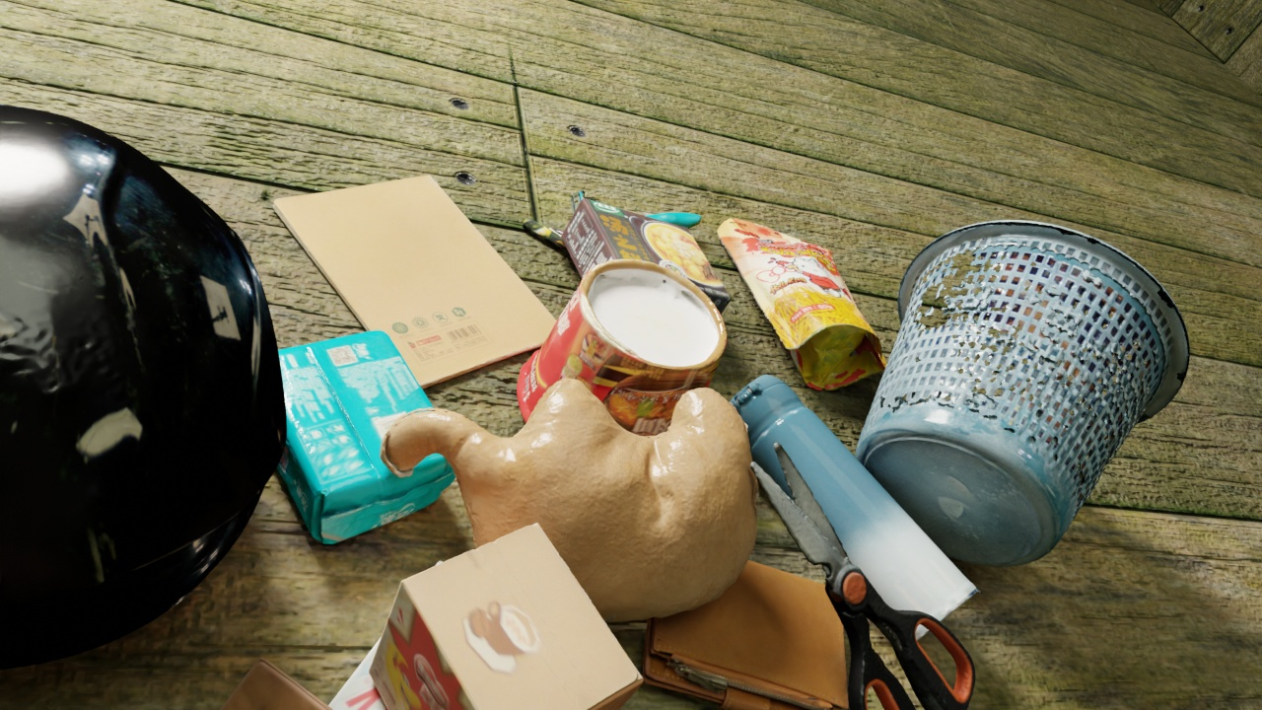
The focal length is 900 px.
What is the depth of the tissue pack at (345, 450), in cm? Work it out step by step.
Opposite edges: (319, 341), (380, 526)
Physical size ≈ 12.1 cm
Size in pixels = √((380 - 319)² + (526 - 341)²) = 195 px
Distance from the camera = focal length · physical size / size in pixels = 900 · 12.1 / 195 = 55.8 cm
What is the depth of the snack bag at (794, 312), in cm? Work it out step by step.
Opposite edges: (736, 218), (836, 390)
Physical size ≈ 18.6 cm
Size in pixels = √((836 - 736)² + (390 - 218)²) = 199 px
Distance from the camera = focal length · physical size / size in pixels = 900 · 18.6 / 199 = 84.1 cm
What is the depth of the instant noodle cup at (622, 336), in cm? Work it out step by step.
Opposite edges: (522, 366), (718, 365)
Physical size ≈ 14.0 cm
Size in pixels = √((718 - 522)² + (366 - 365)²) = 196 px
Distance from the camera = focal length · physical size / size in pixels = 900 · 14.0 / 196 = 64.3 cm
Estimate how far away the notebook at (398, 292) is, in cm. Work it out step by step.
Opposite edges: (274, 201), (553, 324)
Physical size ≈ 24.0 cm
Size in pixels = √((553 - 274)² + (324 - 201)²) = 305 px
Distance from the camera = focal length · physical size / size in pixels = 900 · 24.0 / 305 = 70.8 cm
